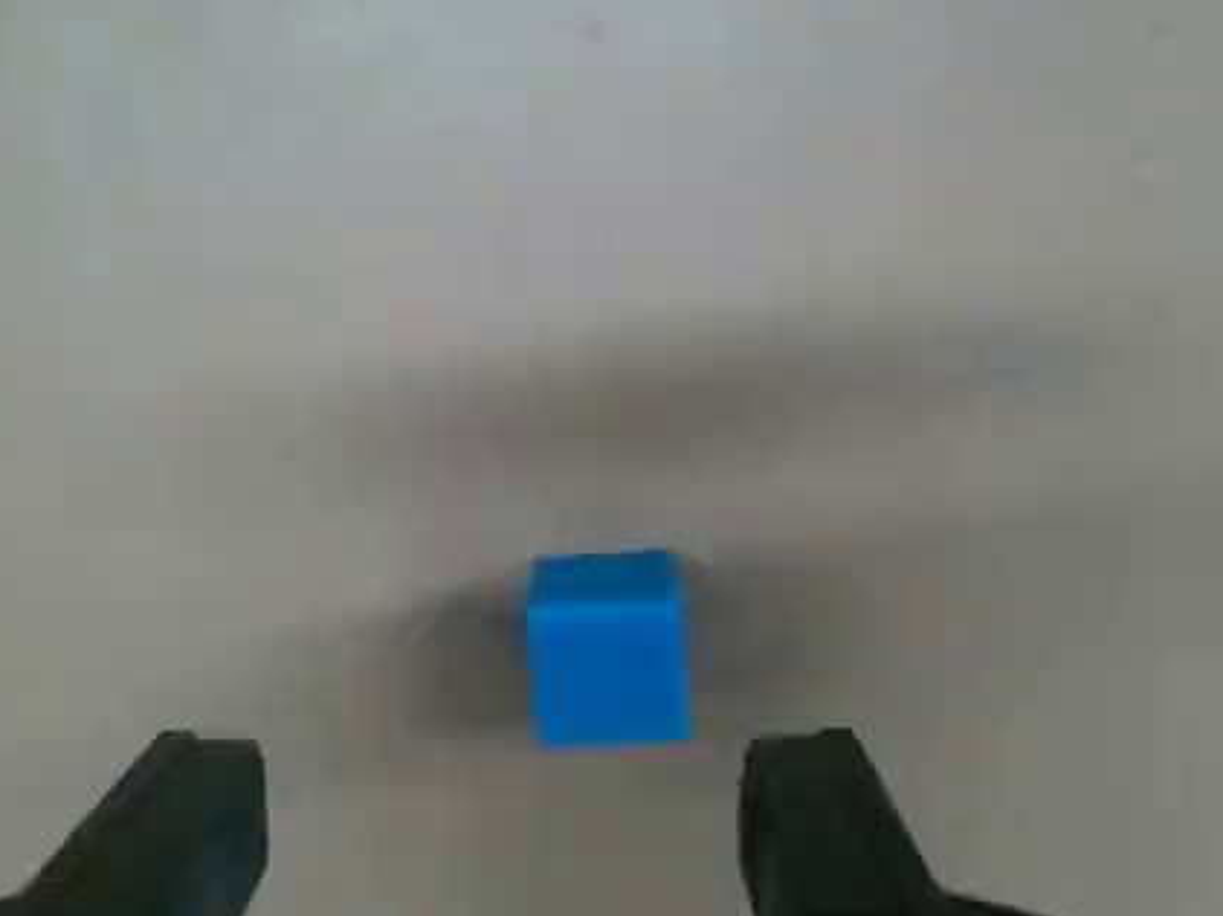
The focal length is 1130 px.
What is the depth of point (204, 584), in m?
0.285
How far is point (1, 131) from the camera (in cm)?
26.5
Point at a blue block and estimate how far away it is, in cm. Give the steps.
Location: (610, 659)
Endpoints: (601, 556), (613, 744)
Apparent size = sqrt((613 - 601)^2 + (744 - 556)^2) = 188 px
Physical size ≈ 4.5 cm
Distance = focal length * physical size / apparent size = 1130 * 4.5 / 188 = 27.0 cm
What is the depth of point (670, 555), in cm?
28.2
